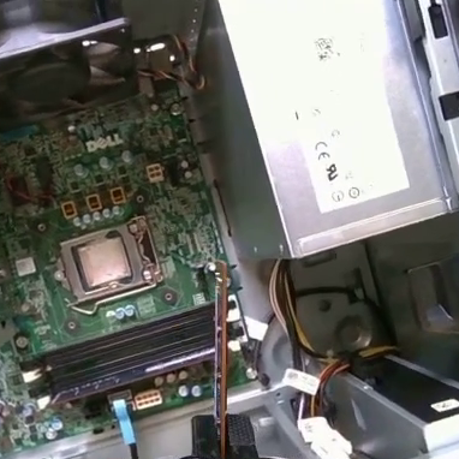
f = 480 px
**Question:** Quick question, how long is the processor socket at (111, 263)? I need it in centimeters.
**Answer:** 7.0

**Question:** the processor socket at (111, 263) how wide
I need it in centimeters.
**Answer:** 5.0

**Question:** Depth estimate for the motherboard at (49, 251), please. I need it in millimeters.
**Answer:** 350

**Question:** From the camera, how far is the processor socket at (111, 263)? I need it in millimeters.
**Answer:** 347

